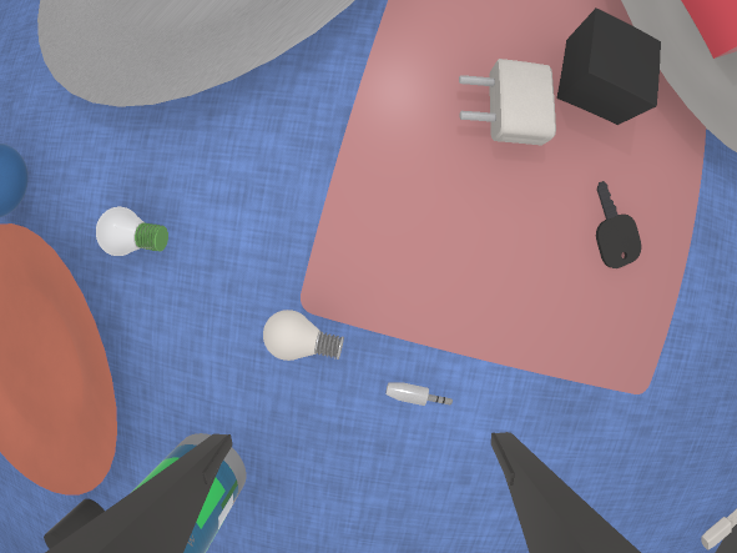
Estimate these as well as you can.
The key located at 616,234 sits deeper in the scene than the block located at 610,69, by 4.3 centimetres.
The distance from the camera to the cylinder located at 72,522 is 19.6 centimetres.
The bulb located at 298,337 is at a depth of 18.1 centimetres.
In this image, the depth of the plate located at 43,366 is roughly 21.4 centimetres.
